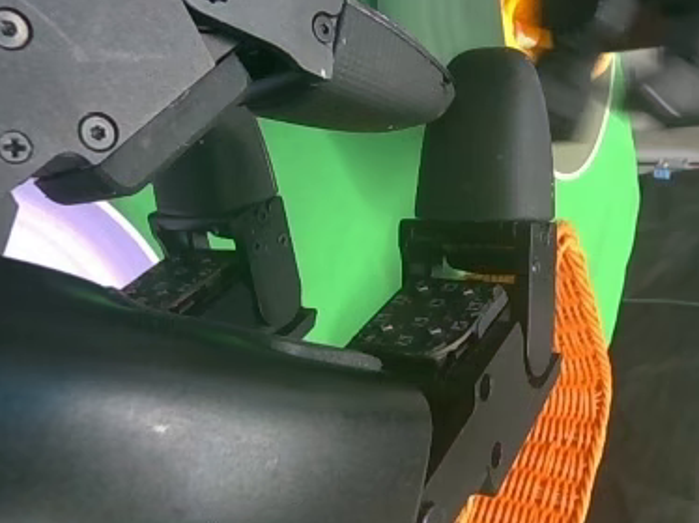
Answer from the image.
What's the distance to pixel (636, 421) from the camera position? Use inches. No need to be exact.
Roughly 39 inches.
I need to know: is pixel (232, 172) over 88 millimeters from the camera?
Yes.
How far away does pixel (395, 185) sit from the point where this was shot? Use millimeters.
Roughly 400 millimeters.
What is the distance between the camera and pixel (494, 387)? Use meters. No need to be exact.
Roughly 0.14 meters.
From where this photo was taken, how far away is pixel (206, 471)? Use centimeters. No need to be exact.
Roughly 7 centimeters.
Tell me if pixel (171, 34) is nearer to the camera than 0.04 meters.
No.
